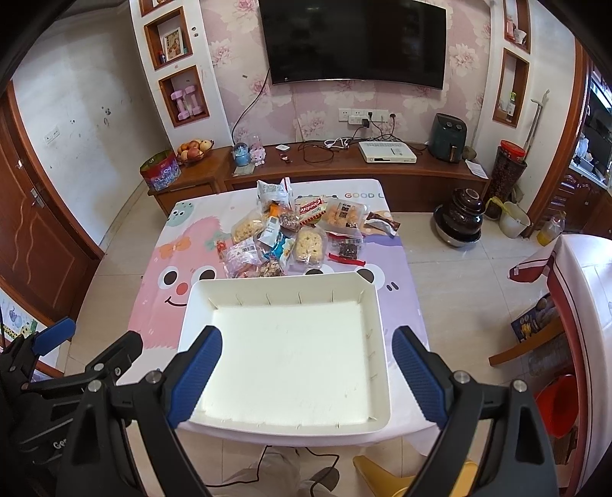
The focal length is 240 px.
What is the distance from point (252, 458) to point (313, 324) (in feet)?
2.759

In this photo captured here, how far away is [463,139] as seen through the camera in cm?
110.6

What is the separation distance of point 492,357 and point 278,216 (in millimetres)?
1225

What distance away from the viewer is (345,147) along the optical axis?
1.396m

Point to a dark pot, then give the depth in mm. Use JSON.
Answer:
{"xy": [461, 218], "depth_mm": 1162}

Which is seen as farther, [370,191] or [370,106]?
[370,106]

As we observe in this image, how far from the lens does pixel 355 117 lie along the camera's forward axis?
4.356 feet

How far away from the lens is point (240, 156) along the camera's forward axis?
1331 millimetres

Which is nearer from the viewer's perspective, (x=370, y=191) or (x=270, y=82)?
(x=370, y=191)

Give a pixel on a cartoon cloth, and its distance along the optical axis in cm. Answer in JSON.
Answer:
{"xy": [165, 275], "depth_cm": 52.4}

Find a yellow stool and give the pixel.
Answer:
[383,474]

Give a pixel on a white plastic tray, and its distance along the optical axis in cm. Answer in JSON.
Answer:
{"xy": [373, 306], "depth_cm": 35.9}

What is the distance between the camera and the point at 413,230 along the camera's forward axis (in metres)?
1.416

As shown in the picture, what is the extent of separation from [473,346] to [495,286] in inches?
18.03

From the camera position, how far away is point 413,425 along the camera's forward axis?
0.938 feet

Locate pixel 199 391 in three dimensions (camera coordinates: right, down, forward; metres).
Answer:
(-0.049, 0.059, 0.087)

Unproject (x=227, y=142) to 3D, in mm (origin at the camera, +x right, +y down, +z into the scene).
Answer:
(-543, -820, 1376)

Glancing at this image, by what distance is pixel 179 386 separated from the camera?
7.2 centimetres

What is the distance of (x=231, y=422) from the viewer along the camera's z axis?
29.9cm

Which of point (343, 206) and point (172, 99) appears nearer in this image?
point (343, 206)

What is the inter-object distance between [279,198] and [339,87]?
1151 mm

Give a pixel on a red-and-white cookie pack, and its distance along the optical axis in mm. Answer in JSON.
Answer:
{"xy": [312, 208], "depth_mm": 549}
